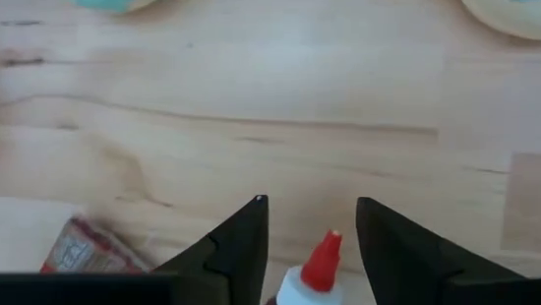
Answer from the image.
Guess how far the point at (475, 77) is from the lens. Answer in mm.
Approximately 136 mm.
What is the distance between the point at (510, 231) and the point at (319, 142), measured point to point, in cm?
About 9.6 cm.
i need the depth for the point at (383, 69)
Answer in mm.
Somewhere near 144 mm.
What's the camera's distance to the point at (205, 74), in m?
Roughly 0.164 m from the viewpoint.
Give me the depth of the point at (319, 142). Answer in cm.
Maybe 15.5 cm.
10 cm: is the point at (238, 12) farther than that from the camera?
yep
